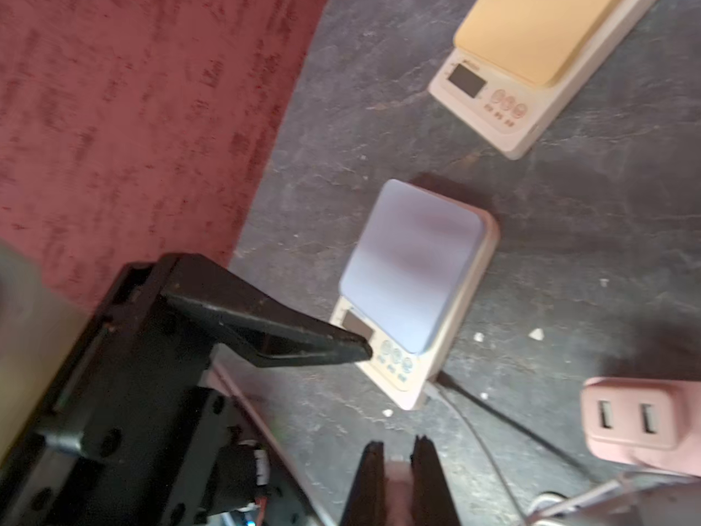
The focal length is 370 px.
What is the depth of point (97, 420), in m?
0.118
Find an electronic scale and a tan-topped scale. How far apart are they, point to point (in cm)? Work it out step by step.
Electronic scale: pixel (415, 280), depth ≈ 32.8 cm
Tan-topped scale: pixel (552, 10), depth ≈ 30.4 cm
Gap in the image plane ≈ 23.5 cm
Depth gap = 32.8 - 30.4 = 2.4 cm
Total distance = √(gap in the image plane² + depth gap²) = √(23.5² + 2.4²) = 23.6 cm
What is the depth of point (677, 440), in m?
0.169
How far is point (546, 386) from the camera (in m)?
0.273
